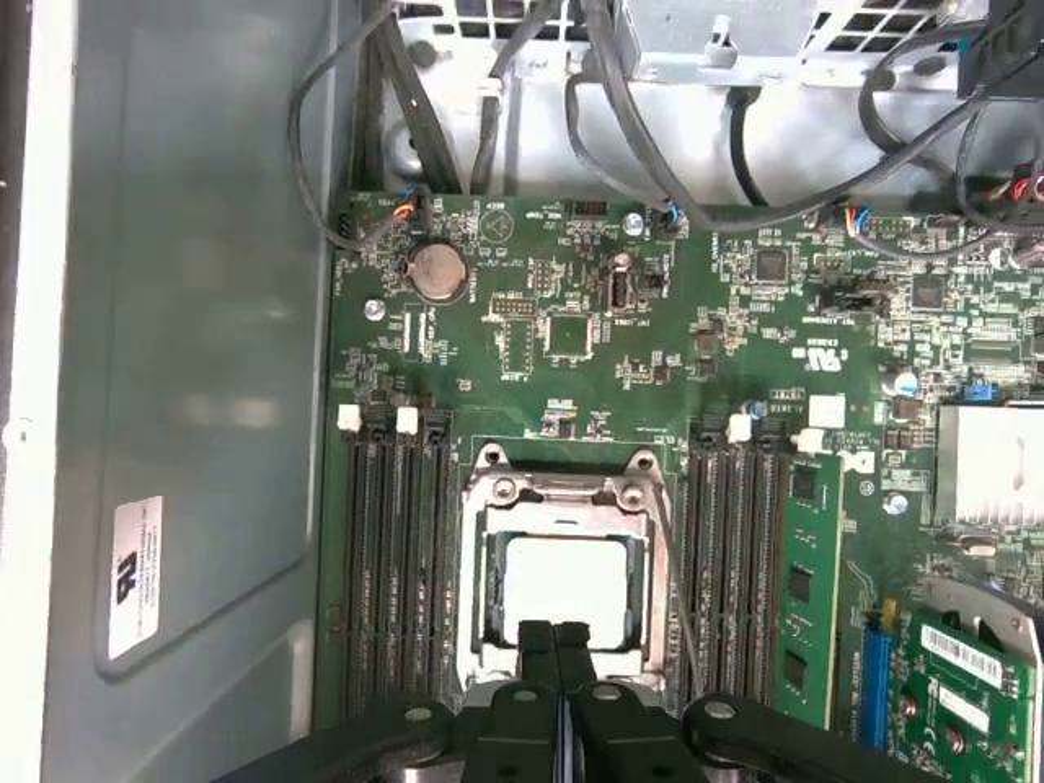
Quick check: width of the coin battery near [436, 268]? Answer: Approximately 2.3 cm
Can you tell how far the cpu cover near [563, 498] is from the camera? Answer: Approximately 23.3 cm
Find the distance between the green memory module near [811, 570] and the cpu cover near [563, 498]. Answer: Approximately 8.6 cm
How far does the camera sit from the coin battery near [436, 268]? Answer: Approximately 23.5 cm
